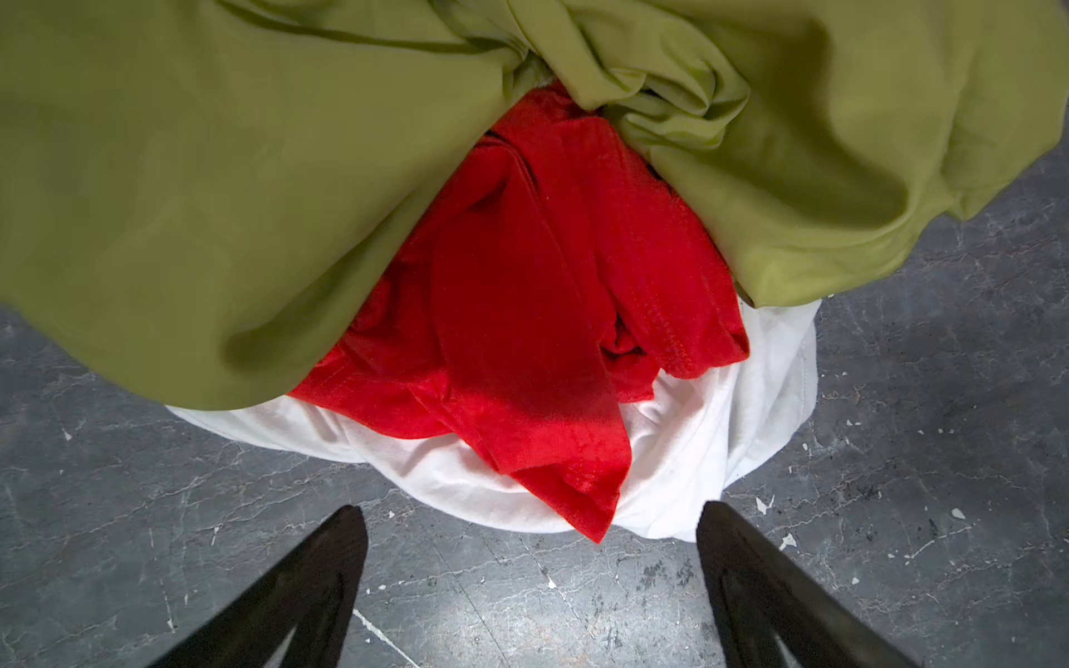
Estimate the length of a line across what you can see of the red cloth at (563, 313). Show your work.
Physical span ~ 12.5 cm
Endpoints: (467, 442), (662, 182)
Span in pixels = sqrt((662 - 467)**2 + (442 - 182)**2) = 325 px
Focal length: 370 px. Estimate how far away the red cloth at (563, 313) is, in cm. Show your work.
Distance = focal length * physical span / span in pixels = 370 * 12.5 / 325 = 14.2 cm
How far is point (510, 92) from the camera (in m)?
0.132
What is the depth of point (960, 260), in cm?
24.1
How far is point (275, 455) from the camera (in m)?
0.197
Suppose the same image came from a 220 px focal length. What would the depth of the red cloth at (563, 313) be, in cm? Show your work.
Distance = focal length * physical span / span in pixels = 220 * 12.5 / 325 = 8.5 cm
